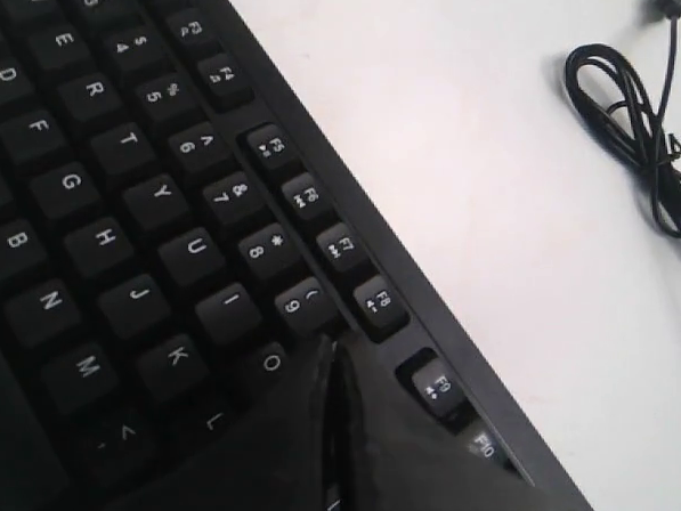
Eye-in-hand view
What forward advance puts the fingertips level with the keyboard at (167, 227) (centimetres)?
Roughly 4.8 cm ahead of the tips.
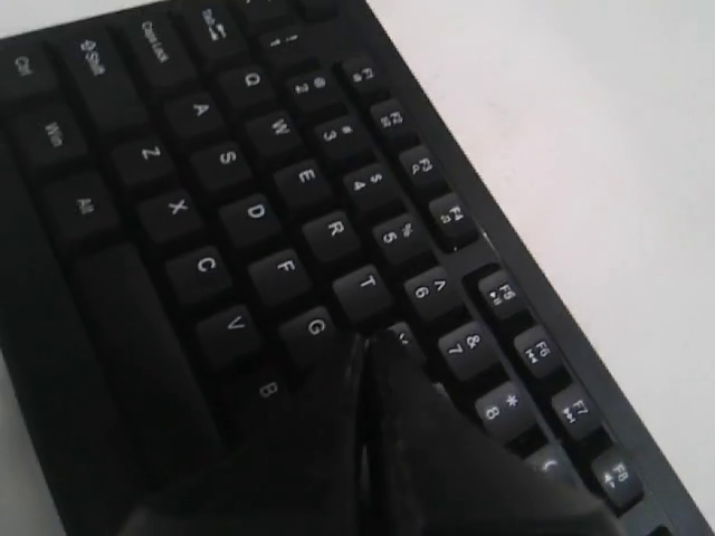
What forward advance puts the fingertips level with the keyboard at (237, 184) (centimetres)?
Roughly 5.7 cm ahead of the tips.
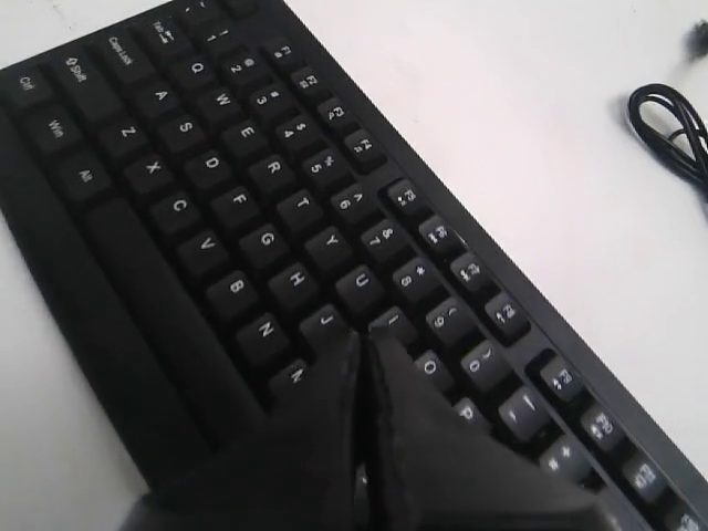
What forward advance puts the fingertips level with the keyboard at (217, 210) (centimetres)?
Roughly 9.3 cm ahead of the tips.
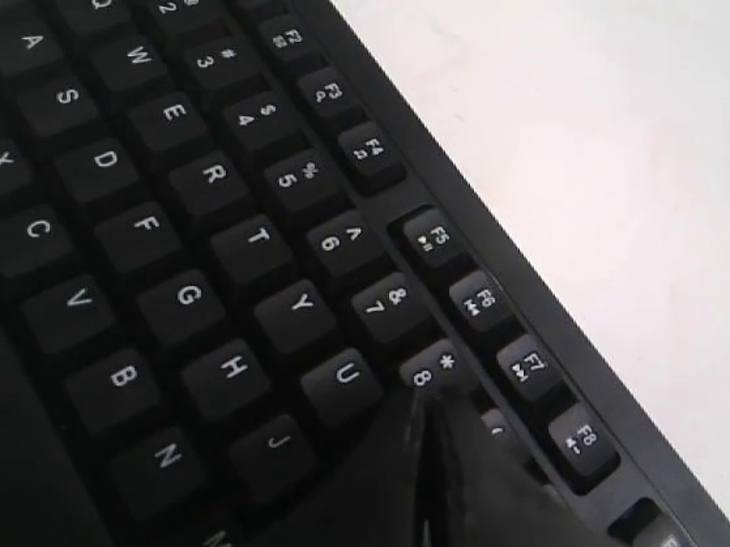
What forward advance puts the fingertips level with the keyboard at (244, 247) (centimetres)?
Roughly 3.9 cm ahead of the tips.
